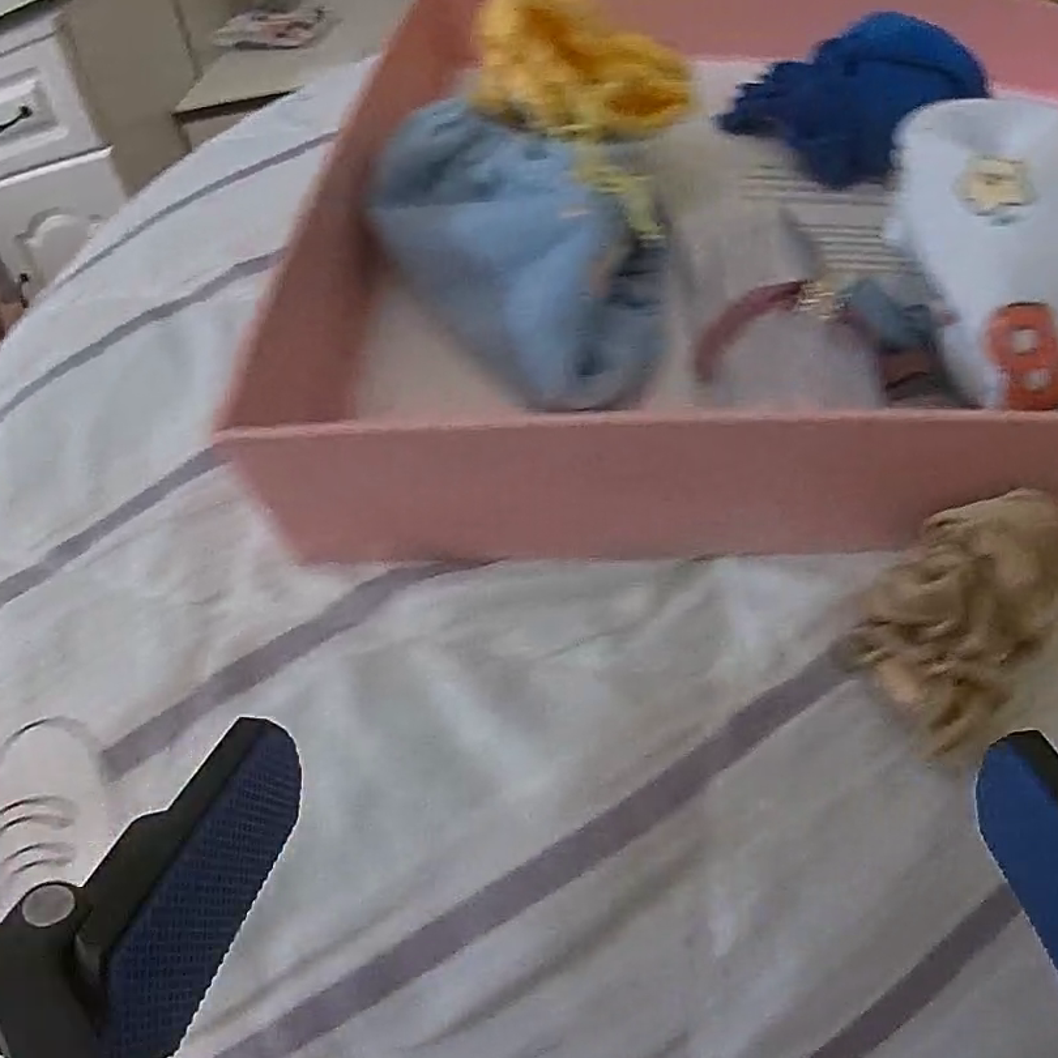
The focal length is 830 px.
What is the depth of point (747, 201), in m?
0.274
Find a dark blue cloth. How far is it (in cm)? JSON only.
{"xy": [837, 102], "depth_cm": 25.5}
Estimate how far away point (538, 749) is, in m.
0.175
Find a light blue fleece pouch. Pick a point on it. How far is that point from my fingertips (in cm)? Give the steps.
Where the fingertips would meet: at (650, 720), depth ≈ 13.1 cm
Light blue fleece pouch: at (533, 261), depth ≈ 20.8 cm
Ahead = object depth - fingertip depth = 20.8 - 13.1 = 7.7 cm
Right of the fingertips ≈ -3.1 cm
Down from the fingertips ≈ -9.8 cm
Total distance = √(ahead² + right² + down²) = √(7.7² + (-3.1)² + (-9.8)²) = 12.8 cm
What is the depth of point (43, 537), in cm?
20.4
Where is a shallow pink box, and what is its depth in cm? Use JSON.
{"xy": [366, 432], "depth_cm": 15.9}
